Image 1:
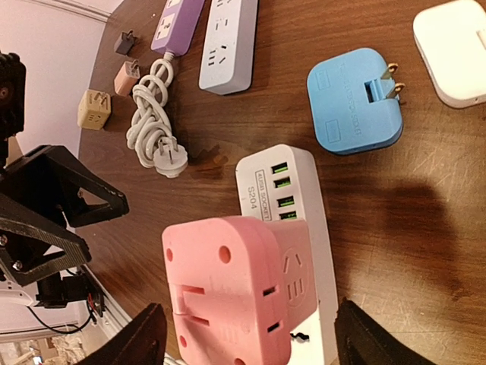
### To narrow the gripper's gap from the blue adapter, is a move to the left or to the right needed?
right

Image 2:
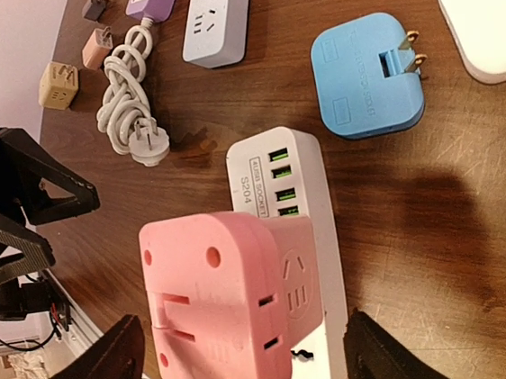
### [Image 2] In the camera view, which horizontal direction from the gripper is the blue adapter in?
right

